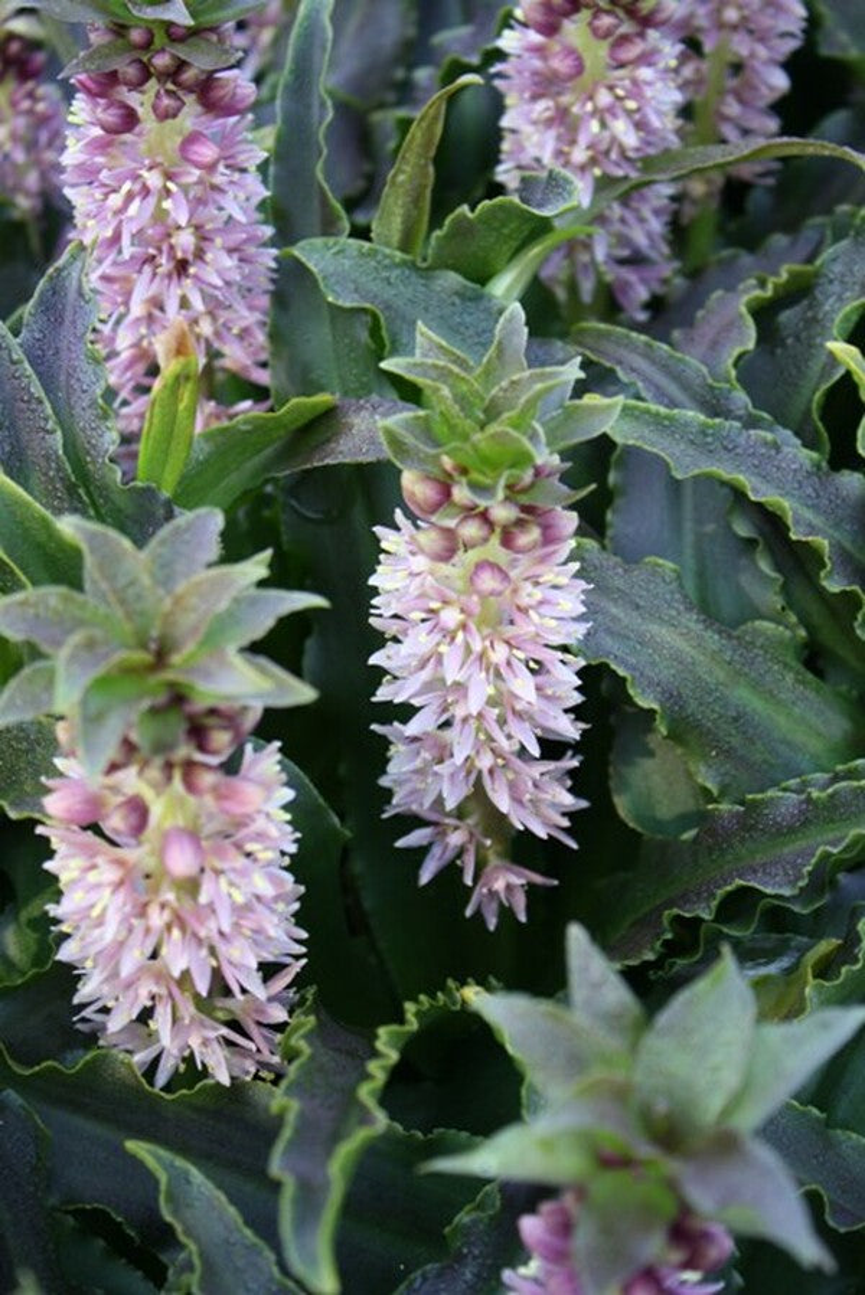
Operator: camera to the dark green leaf located at column 414, row 177 distance pls
Robot: 88.1 cm
Operator: camera to the spot at column 306, row 78 distance pls
Robot: 90.0 cm
Operator: camera to the spot at column 467, row 151 distance pls
Robot: 106.3 cm
Operator: camera to the wavy-edged leaf located at column 82, row 396 distance pls
Robot: 81.1 cm
Operator: camera to the bloom on a stalk located at column 480, row 614 distance pls
Robot: 72.9 cm
Operator: camera to the spot at column 353, row 991 distance pls
Robot: 86.2 cm
